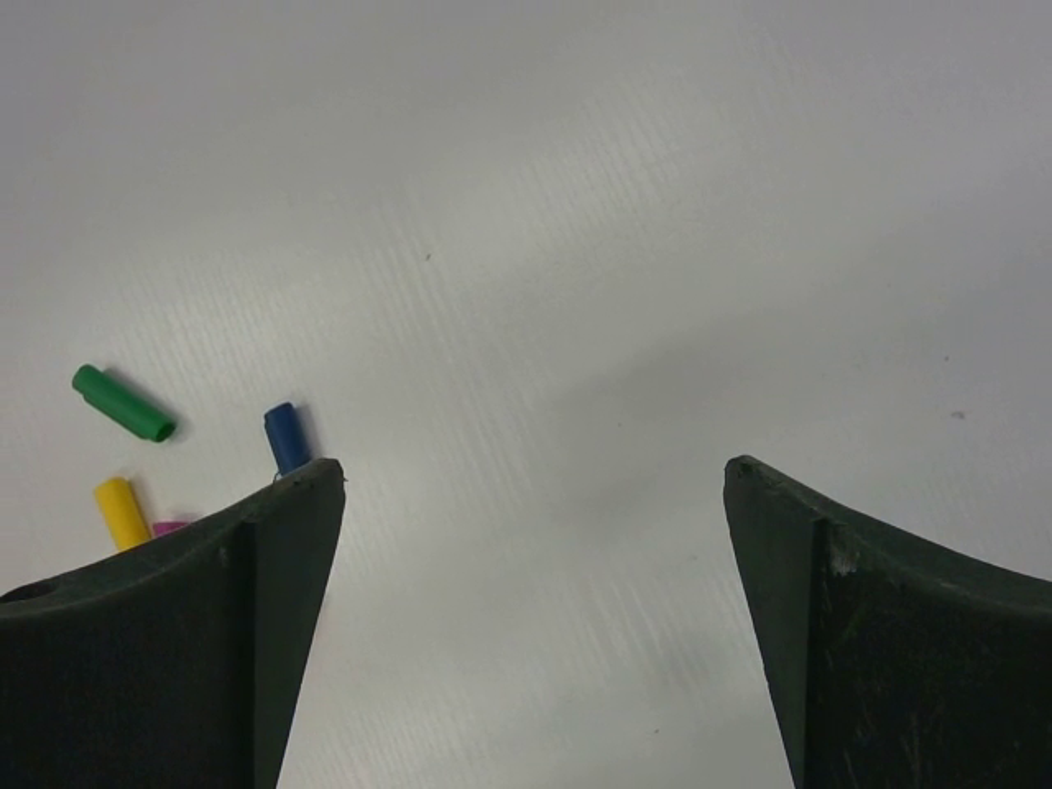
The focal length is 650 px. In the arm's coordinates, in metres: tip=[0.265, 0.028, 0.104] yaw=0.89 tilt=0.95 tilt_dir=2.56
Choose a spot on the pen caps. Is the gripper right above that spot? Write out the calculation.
Pen caps: at (124, 405)
Going straight down, the gripper lands at: (567, 457)
Gap right in the image ≈ -0.172 m
Gap up in the image ≈ 0.020 m
Image right, in the arm's axes = (cos(yaw), sin(yaw)) = (cos(0.89), sin(0.89)) = (0.629, 0.777)
Image up, in the arm's axes = (-sin(yaw), cos(yaw)) = (-0.777, 0.629)
Move = gap right × image right + gap up × image up = -0.172 × (0.629, 0.777) + 0.020 × (-0.777, 0.629) = (-0.124, -0.121) m
Goal = tip + move = (0.265, 0.028) + (-0.124, -0.121) = (0.141, -0.093) m
Length of the move = √((-0.124)² + (-0.121)²) = 0.173 m
Lined up (within 0.02 m)? 0.173 ≥ 0.02, so no
